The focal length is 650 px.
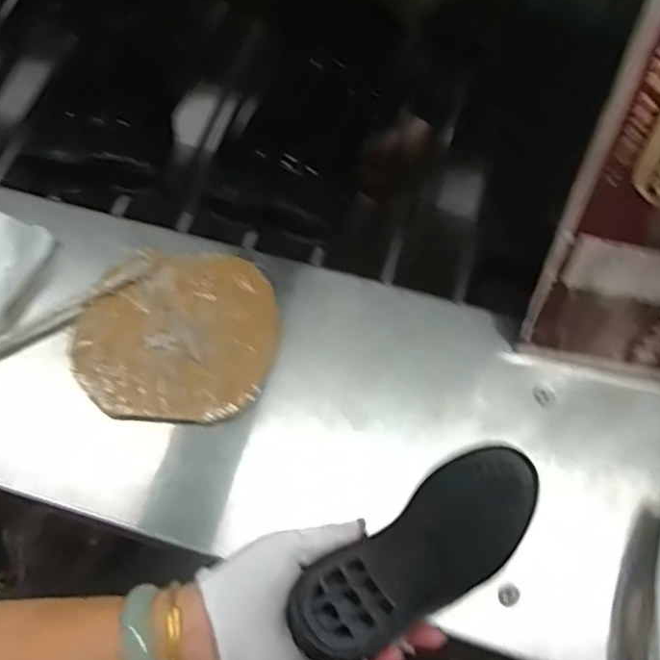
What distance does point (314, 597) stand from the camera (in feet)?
1.195

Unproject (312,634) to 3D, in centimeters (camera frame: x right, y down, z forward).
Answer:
(-1.0, 16.8, 35.4)

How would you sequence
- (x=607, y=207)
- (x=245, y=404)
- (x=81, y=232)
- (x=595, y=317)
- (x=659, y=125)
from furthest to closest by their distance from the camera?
(x=81, y=232)
(x=245, y=404)
(x=595, y=317)
(x=607, y=207)
(x=659, y=125)

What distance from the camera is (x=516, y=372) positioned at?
1.651 feet

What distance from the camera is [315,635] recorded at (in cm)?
35.3

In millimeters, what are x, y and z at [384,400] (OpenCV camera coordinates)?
(42, 54, 499)

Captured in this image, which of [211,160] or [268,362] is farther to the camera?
[211,160]

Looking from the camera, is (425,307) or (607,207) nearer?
(607,207)

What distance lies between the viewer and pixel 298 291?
524mm

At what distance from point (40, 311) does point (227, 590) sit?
30.5 centimetres

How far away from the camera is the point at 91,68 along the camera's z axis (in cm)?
61.6

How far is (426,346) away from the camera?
1.697ft

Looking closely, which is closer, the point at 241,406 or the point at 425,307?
the point at 241,406

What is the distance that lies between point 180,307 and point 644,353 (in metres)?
0.343

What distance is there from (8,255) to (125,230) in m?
0.106

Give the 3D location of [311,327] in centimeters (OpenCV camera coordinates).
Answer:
(-1.5, -0.2, 51.1)

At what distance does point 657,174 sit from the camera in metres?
0.340

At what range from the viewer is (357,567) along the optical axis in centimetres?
38.4

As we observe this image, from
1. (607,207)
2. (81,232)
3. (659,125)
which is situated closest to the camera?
(659,125)

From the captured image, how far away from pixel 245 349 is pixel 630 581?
32.3cm

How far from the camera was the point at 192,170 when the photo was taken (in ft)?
2.024

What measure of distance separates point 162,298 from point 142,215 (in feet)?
0.441

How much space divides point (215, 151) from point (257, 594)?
411 mm
